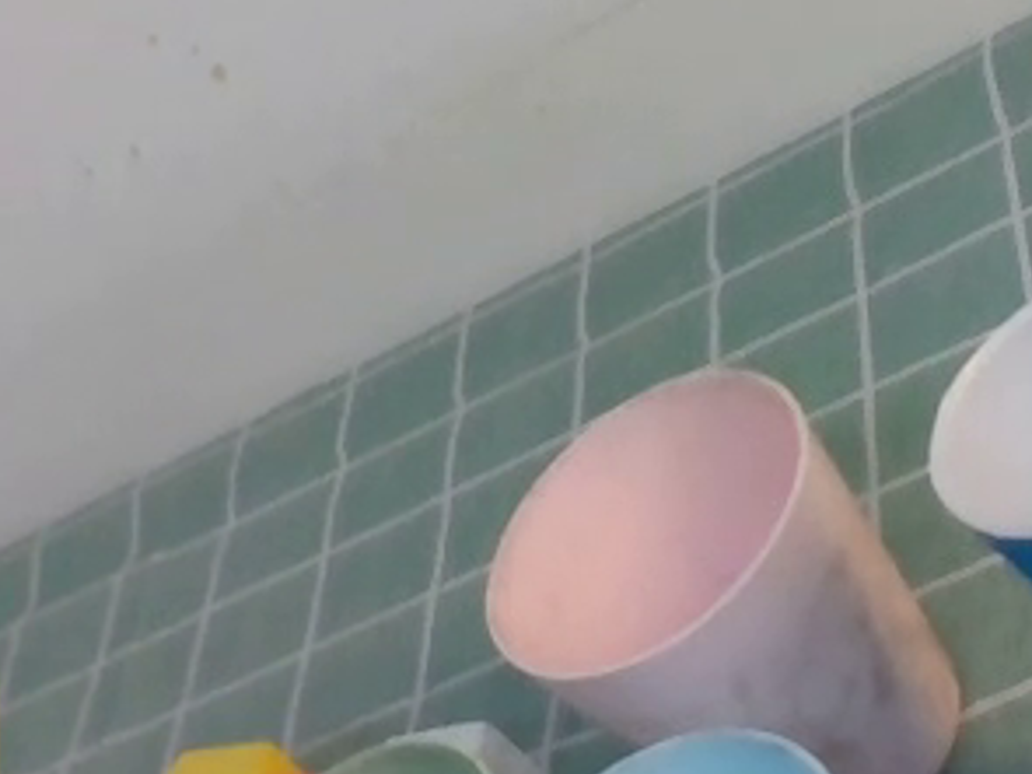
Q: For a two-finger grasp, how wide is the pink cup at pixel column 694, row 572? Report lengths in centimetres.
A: ~6.0 centimetres
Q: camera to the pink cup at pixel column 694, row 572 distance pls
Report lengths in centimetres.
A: ~44.8 centimetres
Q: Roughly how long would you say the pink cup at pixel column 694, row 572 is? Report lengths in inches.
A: ~4.1 inches
